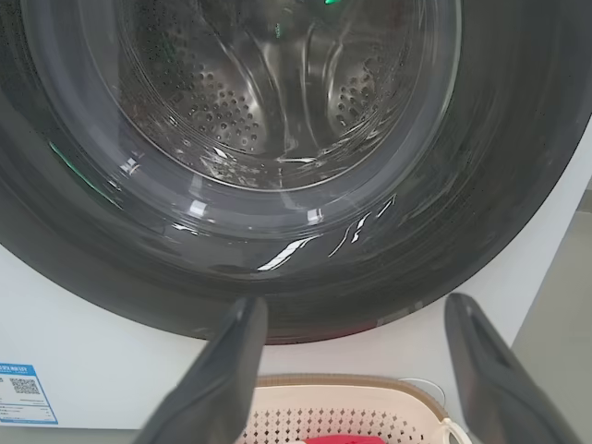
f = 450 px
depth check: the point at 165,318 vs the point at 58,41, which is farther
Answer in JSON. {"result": "point at 165,318"}
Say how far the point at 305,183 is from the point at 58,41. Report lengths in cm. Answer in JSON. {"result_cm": 20.1}
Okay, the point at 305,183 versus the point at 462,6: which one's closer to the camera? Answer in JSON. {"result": "point at 462,6"}
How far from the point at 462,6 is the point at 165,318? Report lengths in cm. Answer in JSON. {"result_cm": 32.6}
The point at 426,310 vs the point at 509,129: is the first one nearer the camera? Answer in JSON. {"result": false}
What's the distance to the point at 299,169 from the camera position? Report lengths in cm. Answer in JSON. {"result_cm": 38.5}
